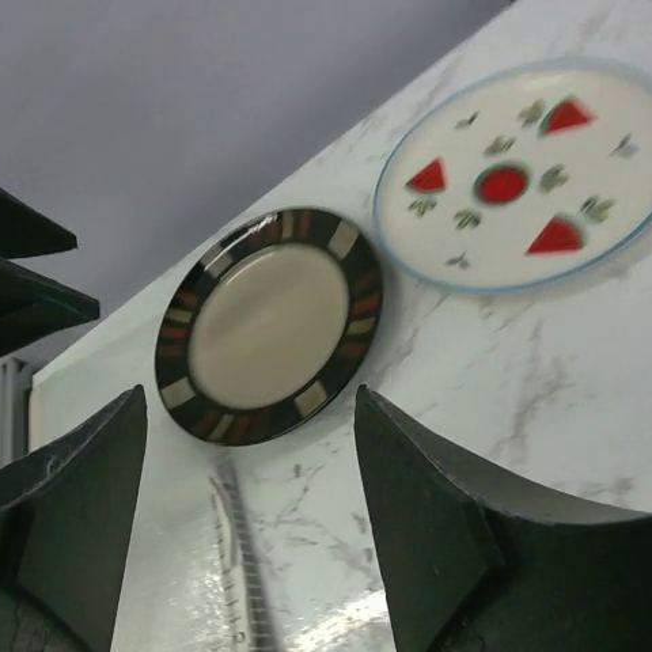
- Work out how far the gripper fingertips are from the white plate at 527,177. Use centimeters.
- Approximately 34.2 cm
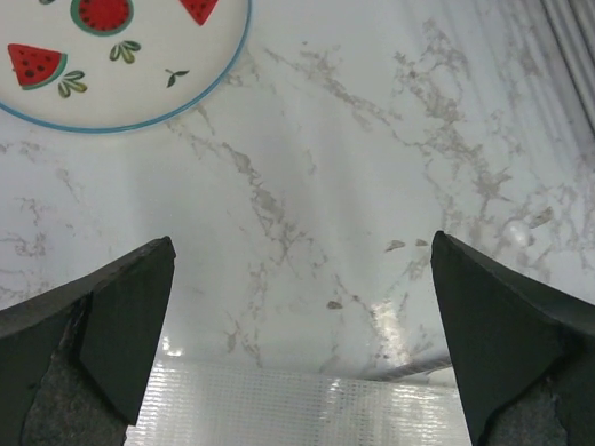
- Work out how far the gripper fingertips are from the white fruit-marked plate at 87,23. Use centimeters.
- Approximately 26.1 cm
